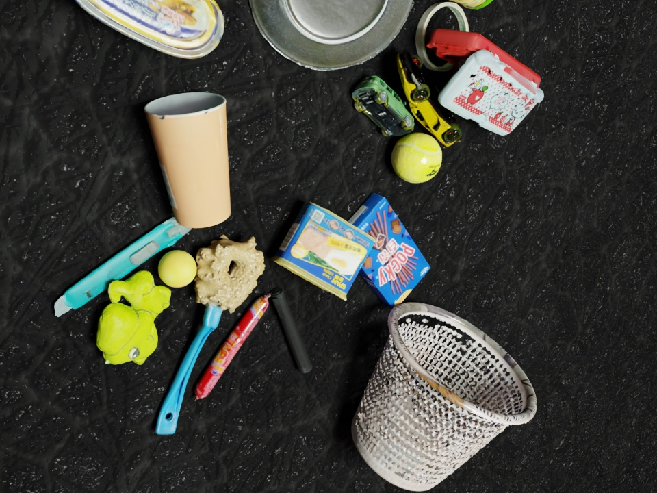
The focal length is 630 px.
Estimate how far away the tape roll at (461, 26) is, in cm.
81.7
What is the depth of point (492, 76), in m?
0.766
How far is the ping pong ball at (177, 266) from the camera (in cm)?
67.2
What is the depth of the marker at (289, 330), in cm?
80.7
